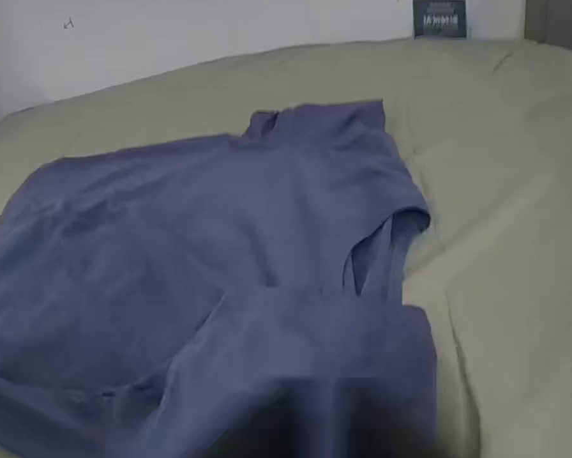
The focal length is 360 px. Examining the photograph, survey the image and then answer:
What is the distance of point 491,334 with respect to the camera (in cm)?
23.1

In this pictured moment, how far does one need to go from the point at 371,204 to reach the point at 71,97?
1398 millimetres

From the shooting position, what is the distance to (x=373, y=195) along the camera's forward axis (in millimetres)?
333

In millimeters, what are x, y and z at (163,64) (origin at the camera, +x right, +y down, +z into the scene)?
(-436, -562, 1144)

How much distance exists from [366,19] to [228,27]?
0.440 metres

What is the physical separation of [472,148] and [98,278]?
1.420 feet

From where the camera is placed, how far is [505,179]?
0.348m

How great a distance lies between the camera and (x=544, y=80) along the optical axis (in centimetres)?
51.7

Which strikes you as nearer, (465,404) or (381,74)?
(465,404)

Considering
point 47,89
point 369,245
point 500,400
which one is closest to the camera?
point 500,400

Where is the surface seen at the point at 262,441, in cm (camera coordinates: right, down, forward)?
(-0.7, 4.9, 7.5)

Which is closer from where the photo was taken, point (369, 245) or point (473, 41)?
point (369, 245)

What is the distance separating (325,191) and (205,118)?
1.208 feet

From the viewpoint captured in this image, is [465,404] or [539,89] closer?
[465,404]

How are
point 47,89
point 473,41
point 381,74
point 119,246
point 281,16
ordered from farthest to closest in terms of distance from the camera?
point 47,89, point 281,16, point 473,41, point 381,74, point 119,246

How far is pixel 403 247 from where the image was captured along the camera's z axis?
1.002 ft

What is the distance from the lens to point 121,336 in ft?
0.824

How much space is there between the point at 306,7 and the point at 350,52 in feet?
0.955

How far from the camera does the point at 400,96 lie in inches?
21.88

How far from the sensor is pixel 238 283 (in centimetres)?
27.9

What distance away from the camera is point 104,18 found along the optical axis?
3.420 feet

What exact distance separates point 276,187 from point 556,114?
433 mm

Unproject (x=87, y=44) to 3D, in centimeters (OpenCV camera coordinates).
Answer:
(-74.4, -65.9, 110.1)
